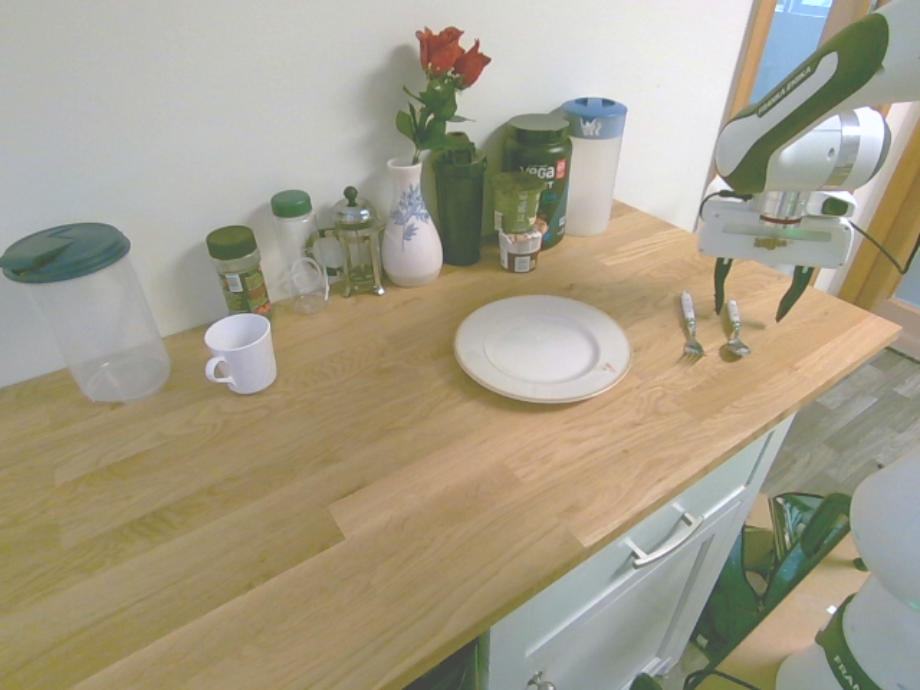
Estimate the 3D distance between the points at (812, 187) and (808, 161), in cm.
4.3
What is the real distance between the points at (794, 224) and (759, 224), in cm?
4.3
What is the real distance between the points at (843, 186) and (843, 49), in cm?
21.3
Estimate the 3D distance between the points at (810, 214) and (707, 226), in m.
0.127
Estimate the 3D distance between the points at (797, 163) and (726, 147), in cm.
7.7
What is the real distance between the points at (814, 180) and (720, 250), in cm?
19.3
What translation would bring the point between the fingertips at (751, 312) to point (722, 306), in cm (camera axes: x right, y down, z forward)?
-4.6, -0.9, -0.1
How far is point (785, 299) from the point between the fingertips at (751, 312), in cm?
5.2
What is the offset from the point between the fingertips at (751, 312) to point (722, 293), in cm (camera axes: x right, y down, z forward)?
-5.1, -2.8, -1.2
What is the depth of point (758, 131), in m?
0.613
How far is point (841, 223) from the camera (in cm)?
75.8
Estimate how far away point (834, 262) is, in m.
0.793
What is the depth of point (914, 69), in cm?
45.8
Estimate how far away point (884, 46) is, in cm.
46.7
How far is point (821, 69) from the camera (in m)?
0.520
